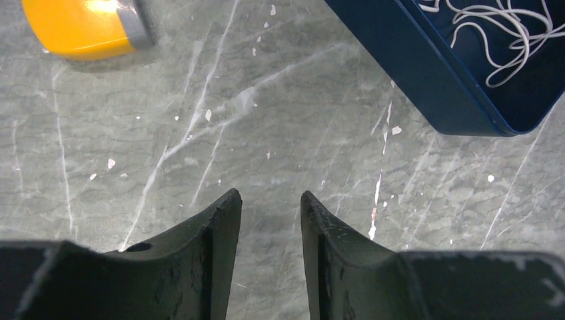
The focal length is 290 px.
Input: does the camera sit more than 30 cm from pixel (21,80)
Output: no
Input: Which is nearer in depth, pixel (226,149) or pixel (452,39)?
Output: pixel (226,149)
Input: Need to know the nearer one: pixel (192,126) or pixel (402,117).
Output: pixel (192,126)
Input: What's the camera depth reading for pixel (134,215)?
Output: 18.5 cm
